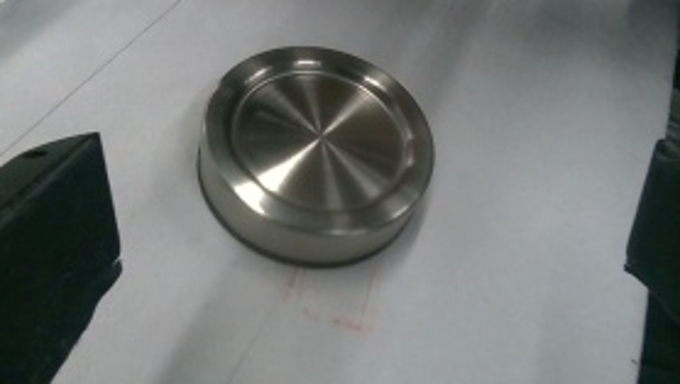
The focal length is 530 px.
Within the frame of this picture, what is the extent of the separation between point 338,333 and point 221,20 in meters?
0.128

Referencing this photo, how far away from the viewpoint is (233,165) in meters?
0.148

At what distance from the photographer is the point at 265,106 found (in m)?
0.163

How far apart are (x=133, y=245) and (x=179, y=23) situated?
0.306 feet

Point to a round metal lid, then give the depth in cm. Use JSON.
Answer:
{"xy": [314, 155], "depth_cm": 15.9}

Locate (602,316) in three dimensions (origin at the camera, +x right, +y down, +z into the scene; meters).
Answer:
(0.086, 0.041, 0.172)

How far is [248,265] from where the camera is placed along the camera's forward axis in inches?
6.10

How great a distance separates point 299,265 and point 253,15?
109mm

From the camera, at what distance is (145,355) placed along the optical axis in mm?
135

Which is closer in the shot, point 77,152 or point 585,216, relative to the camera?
point 77,152

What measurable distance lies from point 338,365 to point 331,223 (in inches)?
1.54

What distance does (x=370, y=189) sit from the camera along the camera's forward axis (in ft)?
0.511

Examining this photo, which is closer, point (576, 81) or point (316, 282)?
point (316, 282)

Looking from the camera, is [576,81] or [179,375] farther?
[576,81]

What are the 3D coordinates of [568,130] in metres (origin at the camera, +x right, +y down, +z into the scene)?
(0.094, -0.025, 0.217)

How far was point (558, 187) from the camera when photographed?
200mm

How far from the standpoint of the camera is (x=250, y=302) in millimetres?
149

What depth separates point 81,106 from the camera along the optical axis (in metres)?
0.171
